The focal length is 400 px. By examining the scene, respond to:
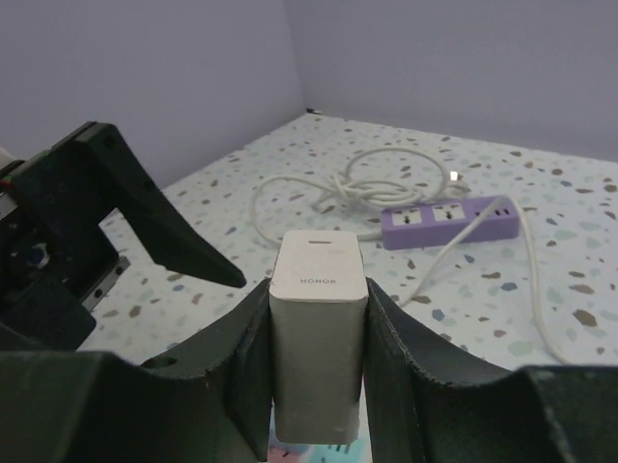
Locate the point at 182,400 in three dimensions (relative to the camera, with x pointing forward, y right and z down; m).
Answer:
(0.050, -0.016, 0.021)

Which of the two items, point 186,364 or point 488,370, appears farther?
point 186,364

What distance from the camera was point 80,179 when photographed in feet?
0.738

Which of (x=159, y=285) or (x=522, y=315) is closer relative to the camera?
(x=522, y=315)

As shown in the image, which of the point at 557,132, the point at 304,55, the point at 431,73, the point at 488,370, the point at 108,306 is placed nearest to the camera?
the point at 488,370

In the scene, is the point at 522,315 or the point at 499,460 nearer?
the point at 499,460

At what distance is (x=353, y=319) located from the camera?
0.368 feet

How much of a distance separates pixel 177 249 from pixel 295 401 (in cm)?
14.6

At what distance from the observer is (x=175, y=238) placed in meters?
0.235

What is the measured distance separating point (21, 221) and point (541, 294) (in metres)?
0.419

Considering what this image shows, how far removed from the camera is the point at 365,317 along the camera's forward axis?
11.5cm

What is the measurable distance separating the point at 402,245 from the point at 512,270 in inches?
4.91

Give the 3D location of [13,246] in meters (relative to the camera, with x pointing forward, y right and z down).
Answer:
(0.204, -0.149, 0.007)

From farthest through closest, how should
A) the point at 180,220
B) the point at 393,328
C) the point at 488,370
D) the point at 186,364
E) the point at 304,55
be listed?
the point at 304,55 > the point at 180,220 > the point at 393,328 > the point at 186,364 > the point at 488,370

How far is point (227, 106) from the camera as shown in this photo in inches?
34.47

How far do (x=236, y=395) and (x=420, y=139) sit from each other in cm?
70.6

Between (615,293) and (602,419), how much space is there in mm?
429

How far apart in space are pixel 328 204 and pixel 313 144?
0.774 feet

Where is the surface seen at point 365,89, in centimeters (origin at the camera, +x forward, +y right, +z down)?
(83.8, 11.8, -29.7)

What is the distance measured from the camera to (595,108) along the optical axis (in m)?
0.543

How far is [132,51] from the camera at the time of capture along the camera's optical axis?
2.356ft

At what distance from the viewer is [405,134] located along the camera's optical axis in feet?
2.459

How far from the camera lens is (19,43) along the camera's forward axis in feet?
2.016
